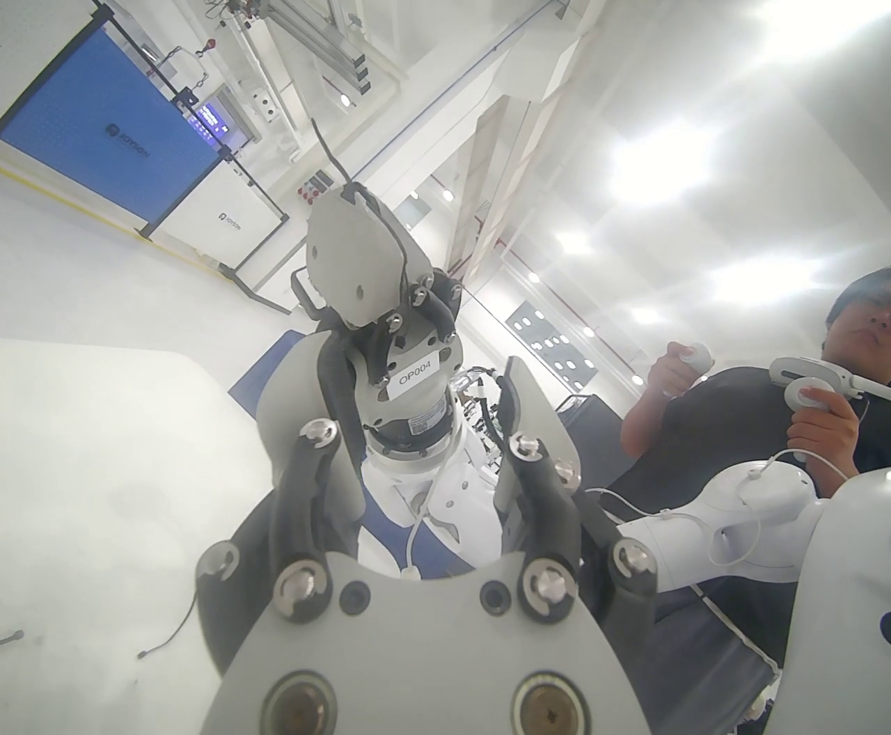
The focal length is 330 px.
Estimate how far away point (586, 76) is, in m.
4.613
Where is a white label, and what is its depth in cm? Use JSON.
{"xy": [419, 371], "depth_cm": 18.1}
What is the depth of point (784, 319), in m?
4.686
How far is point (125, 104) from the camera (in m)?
2.080
